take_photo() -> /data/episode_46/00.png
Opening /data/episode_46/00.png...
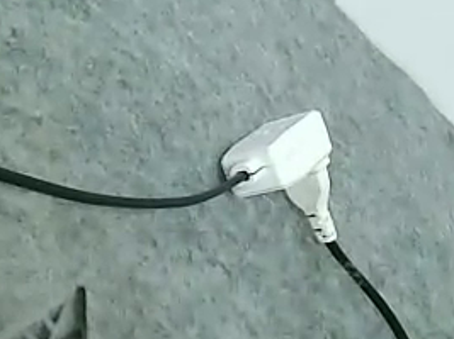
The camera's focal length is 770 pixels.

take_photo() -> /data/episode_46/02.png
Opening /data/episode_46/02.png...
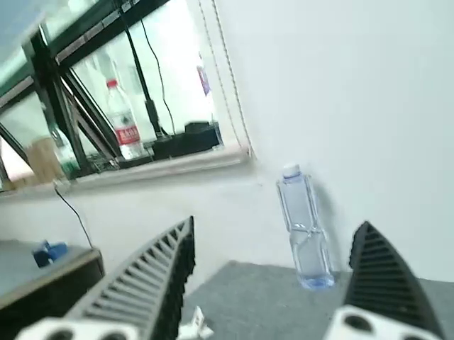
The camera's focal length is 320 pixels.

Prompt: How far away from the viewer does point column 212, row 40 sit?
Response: 63.6cm.

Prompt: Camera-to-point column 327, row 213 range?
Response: About 57.9cm.

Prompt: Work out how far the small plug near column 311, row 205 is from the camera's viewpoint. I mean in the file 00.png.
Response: The camera is 34.4cm from the small plug near column 311, row 205.

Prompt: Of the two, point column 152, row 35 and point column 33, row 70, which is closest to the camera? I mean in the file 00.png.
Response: The closer one is point column 33, row 70.

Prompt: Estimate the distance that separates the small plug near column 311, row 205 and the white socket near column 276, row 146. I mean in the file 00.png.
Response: It's about 4.7cm.

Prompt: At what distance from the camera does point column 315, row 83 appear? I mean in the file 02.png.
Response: It's roughly 53.7cm from the lens.

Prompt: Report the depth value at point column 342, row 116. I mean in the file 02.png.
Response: Around 52.1cm.

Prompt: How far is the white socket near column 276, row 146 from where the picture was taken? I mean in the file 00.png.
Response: The white socket near column 276, row 146 sits about 30.9cm away.

